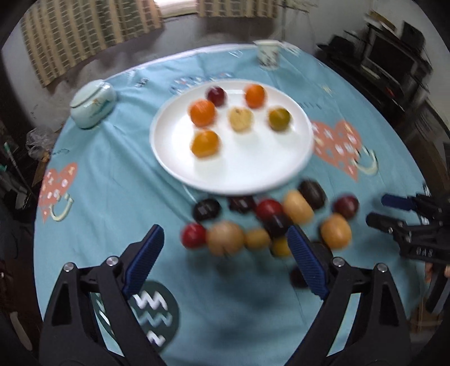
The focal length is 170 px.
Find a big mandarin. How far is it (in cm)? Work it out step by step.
Location: (202, 111)
Endpoints: (190, 119), (215, 106)
Span in the image = √((215 - 190)² + (119 - 106)²) = 28 px
Physical span ≈ 4.5 cm
Depth = focal length · physical span / span in the image = 170 · 4.5 / 28 = 27.3 cm
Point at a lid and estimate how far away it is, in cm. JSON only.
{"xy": [91, 88], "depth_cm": 28.2}
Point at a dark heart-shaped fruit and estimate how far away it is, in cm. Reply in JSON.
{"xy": [310, 189], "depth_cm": 19.3}
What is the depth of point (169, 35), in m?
0.713
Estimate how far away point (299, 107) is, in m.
0.266
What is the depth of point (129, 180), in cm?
24.2
